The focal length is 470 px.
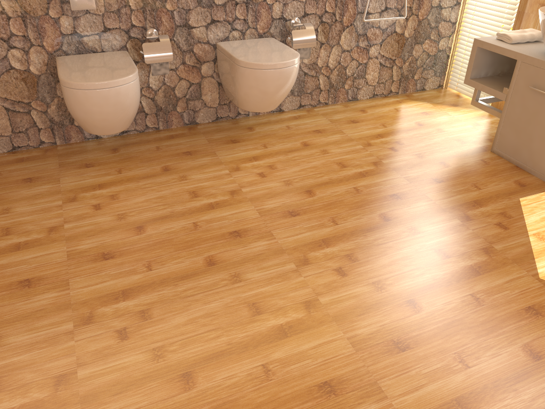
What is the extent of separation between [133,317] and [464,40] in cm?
303

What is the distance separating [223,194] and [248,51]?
33.8 inches

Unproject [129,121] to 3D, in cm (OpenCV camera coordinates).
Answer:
(-75, -43, 246)

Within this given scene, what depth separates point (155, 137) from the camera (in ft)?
9.42

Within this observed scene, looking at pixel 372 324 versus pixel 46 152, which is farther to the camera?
pixel 46 152

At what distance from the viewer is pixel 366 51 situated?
323 centimetres

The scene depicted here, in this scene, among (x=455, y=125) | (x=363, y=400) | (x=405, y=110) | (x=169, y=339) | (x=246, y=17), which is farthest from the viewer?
(x=405, y=110)

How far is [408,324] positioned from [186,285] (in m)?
0.82

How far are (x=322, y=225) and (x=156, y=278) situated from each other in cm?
76

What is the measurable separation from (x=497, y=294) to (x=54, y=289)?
165 centimetres

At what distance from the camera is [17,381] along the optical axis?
1.42 metres

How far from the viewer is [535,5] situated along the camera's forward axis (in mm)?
2857

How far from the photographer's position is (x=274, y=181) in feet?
7.99

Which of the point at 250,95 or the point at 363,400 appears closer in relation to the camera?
the point at 363,400

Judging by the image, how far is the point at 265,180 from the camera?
244 centimetres

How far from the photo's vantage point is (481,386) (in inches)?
56.0

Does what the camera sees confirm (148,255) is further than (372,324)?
Yes

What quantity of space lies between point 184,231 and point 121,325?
560mm

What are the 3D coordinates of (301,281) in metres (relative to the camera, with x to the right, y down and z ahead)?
(0.11, 0.29, 1.80)

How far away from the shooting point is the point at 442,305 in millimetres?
1705

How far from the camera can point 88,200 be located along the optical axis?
2.26m

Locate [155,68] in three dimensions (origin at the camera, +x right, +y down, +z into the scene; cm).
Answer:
(-64, -74, 259)

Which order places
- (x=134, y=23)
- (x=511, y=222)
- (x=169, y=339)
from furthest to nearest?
(x=134, y=23) → (x=511, y=222) → (x=169, y=339)
